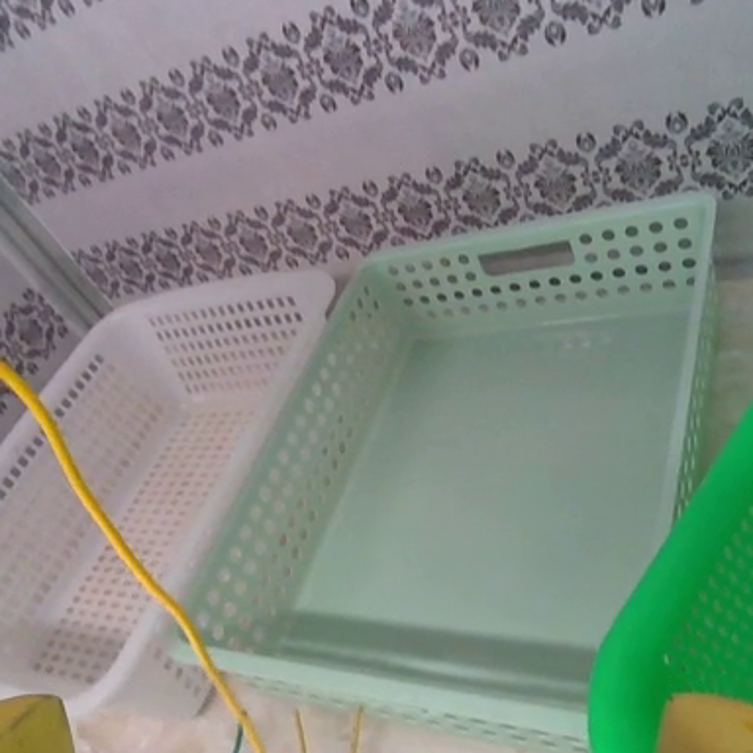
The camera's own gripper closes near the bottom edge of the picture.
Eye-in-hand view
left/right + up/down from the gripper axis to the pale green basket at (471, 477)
right by 73 millimetres, then down by 168 millimetres
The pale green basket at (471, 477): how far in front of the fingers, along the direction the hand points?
about 375 millimetres
